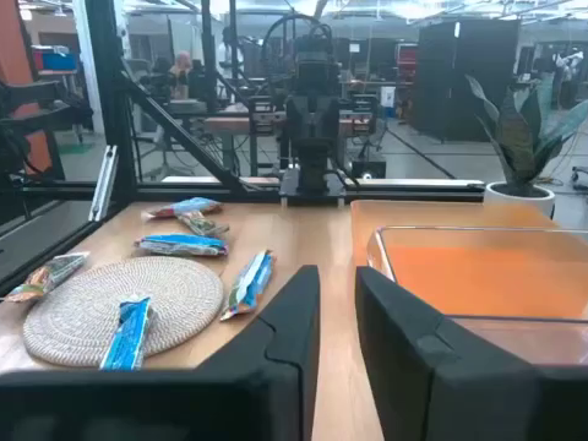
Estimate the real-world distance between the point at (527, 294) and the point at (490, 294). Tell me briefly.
Measured in 3D, the distance from the point at (527, 294) to the point at (490, 294) is 38 mm.
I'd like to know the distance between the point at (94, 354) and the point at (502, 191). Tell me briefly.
Measured in 3D, the distance from the point at (94, 354) to the point at (502, 191) is 561 mm.
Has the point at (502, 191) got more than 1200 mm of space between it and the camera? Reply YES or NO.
NO
